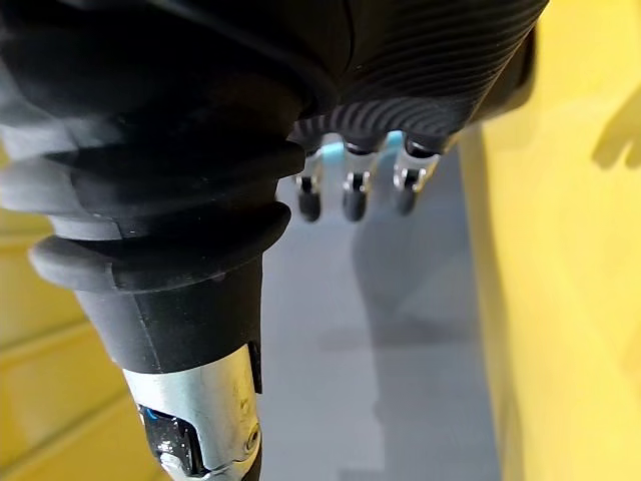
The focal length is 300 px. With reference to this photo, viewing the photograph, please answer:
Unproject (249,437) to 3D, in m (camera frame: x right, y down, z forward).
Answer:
(-0.021, 0.060, 0.099)

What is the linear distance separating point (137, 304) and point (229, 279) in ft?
0.067

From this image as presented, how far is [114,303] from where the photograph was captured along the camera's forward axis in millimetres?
67

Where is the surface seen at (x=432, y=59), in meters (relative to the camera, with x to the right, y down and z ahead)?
(0.029, -0.046, 0.073)

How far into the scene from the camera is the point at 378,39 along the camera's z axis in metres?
0.064

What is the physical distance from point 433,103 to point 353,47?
0.126 feet

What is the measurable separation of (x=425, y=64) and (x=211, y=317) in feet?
0.265

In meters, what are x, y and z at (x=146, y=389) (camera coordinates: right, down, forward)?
(-0.044, 0.036, 0.079)

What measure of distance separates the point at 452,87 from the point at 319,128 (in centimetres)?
3.9

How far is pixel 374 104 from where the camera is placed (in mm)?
88

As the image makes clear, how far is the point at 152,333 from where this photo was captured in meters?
0.072

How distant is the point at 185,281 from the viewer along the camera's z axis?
60 millimetres

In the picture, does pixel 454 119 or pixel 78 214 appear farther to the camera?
pixel 454 119

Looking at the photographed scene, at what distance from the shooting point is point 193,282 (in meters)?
0.062

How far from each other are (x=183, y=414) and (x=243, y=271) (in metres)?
0.045

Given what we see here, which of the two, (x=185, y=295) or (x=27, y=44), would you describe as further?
(x=185, y=295)

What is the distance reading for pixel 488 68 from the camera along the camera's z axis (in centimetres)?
7.8

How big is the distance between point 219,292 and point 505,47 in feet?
0.299

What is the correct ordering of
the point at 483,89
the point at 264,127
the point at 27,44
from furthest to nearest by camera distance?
the point at 483,89 → the point at 264,127 → the point at 27,44

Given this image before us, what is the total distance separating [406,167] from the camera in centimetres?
16.0

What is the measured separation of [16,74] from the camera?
3.9cm

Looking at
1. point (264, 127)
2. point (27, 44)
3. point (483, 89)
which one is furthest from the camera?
point (483, 89)

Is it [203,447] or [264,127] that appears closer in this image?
[264,127]
